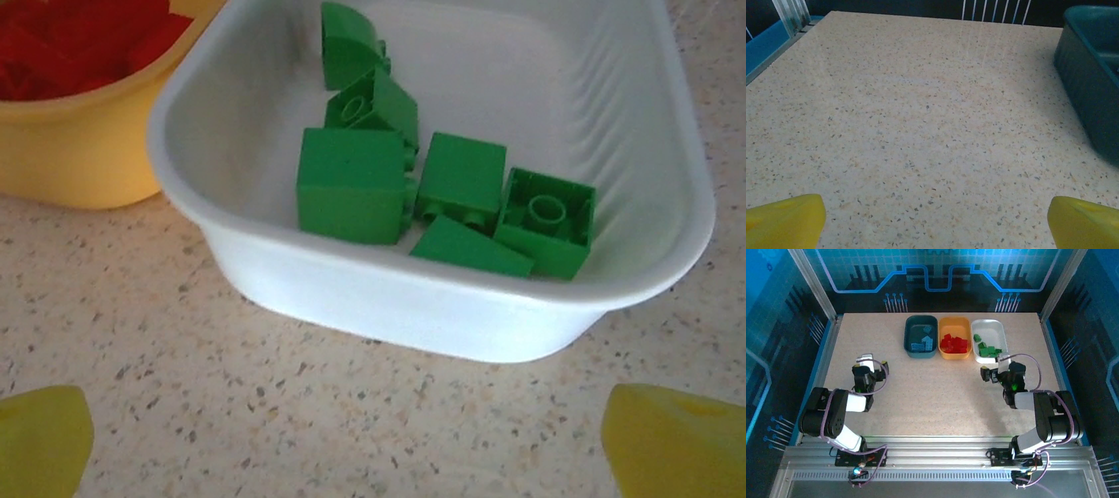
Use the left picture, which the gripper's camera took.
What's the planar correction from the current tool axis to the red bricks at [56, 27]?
124 millimetres left, then 47 millimetres up
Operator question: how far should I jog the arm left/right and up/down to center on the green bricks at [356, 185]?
5 millimetres right, then 1 millimetre up
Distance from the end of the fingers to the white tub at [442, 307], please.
~51 millimetres
